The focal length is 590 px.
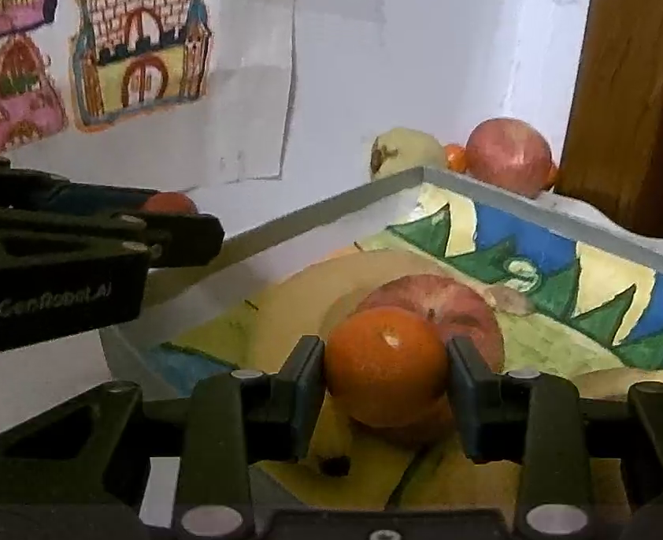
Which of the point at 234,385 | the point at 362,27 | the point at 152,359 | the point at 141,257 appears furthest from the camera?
the point at 362,27

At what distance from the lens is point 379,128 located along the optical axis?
0.42m

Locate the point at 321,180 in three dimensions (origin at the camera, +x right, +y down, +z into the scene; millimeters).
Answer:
(-7, -63, 412)

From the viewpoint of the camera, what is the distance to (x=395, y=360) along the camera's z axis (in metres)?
0.13

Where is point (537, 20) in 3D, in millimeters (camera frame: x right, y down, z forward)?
(170, -205, 436)

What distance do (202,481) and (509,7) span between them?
47.0 cm

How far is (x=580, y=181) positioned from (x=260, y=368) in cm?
33.5

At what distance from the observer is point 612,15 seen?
37.6cm

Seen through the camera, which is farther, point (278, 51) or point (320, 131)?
point (320, 131)

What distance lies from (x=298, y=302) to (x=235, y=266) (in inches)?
2.08

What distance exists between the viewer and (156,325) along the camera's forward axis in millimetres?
269

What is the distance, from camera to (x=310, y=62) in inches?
14.13

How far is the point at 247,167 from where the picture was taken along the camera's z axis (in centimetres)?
37.0

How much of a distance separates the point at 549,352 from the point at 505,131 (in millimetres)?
203

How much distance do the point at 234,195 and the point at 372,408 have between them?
26.6cm

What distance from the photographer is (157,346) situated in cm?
27.0

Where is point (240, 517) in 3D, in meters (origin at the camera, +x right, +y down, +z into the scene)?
(-0.010, 0.027, 0.059)

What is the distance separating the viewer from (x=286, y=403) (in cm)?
10.4

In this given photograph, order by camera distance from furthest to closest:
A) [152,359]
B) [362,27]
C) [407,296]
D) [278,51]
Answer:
[362,27] > [278,51] > [152,359] > [407,296]

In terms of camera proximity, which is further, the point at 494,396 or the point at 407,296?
the point at 407,296

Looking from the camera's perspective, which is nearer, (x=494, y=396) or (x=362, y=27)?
(x=494, y=396)

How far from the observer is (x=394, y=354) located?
130 millimetres

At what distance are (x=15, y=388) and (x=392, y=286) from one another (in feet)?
0.58
